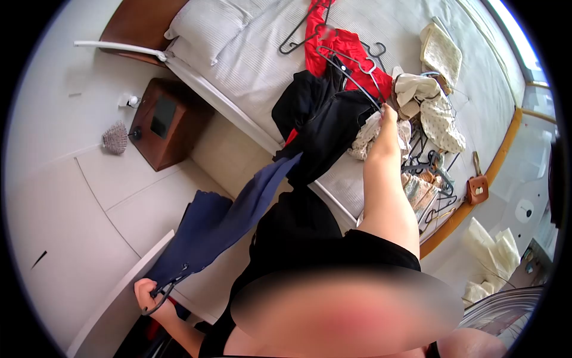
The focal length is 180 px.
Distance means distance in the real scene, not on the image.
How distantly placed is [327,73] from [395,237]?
0.68 meters

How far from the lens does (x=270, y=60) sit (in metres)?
0.66

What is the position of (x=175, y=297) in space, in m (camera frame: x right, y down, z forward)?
(-0.512, 0.541, 0.635)

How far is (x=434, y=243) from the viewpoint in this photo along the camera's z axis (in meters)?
0.87

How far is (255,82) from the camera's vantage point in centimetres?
69.9

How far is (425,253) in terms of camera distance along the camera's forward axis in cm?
93.1

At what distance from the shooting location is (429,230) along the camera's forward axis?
2.704 feet

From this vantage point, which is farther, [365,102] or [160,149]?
[160,149]

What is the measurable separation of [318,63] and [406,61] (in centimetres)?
43.6

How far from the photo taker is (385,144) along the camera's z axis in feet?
1.33

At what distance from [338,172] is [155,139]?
1.14 metres

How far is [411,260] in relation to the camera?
0.555 ft

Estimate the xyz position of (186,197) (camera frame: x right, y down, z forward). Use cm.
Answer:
(-53.1, 7.0, 90.1)

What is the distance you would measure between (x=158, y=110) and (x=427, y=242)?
6.526 ft

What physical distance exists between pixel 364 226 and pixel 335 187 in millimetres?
629

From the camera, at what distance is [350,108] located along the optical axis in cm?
64.1

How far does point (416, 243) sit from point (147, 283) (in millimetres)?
468

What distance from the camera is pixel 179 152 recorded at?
1.20 meters

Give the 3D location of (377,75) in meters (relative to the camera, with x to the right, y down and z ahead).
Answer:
(0.405, -0.469, 0.604)
